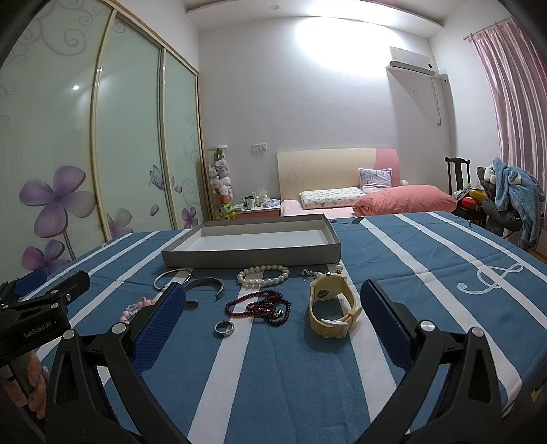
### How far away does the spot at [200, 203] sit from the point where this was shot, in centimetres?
228.0 cm

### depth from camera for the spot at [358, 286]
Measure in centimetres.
26.1 cm

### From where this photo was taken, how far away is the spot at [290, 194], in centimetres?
235.9 cm

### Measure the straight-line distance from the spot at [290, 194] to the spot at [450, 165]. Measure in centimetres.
208.4 cm

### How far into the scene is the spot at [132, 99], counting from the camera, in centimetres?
106.0 cm

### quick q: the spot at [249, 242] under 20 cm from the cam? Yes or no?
No

